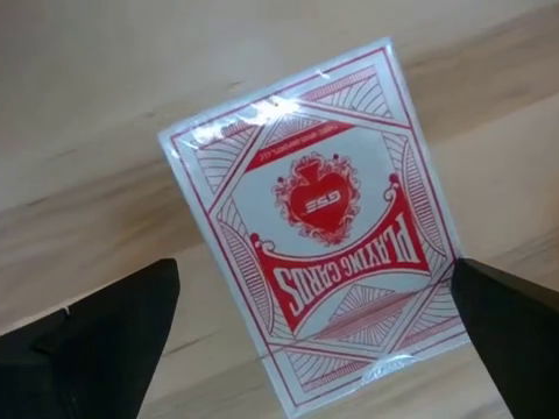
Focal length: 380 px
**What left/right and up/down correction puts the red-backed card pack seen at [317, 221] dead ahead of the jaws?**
0.0 cm left / 1.2 cm up

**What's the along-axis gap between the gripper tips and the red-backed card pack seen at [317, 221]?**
around 1.5 cm

